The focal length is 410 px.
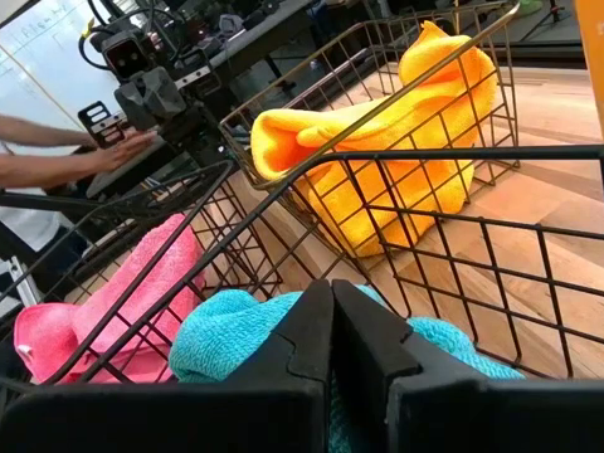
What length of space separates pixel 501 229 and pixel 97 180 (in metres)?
1.130

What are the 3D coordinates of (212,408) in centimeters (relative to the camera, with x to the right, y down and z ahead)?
(-0.8, 1.6, 3.5)

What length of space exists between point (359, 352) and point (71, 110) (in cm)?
389.1

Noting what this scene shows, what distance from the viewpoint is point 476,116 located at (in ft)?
1.042

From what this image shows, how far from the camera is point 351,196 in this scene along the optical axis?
32.2cm

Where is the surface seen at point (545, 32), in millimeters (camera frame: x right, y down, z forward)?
(1520, -1215, 2559)

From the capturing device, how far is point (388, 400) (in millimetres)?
60

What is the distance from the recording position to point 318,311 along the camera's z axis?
0.084 m

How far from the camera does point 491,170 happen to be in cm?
35.5

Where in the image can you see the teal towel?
(227, 339)

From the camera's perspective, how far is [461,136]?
319 mm

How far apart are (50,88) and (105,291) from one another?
3.522 m

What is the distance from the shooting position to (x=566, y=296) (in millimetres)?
240

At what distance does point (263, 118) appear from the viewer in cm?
35.8

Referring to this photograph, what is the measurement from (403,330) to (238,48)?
1.102 m

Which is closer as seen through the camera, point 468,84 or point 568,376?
point 568,376

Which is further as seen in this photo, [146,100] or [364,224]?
[146,100]

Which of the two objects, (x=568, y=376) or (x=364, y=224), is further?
(x=364, y=224)
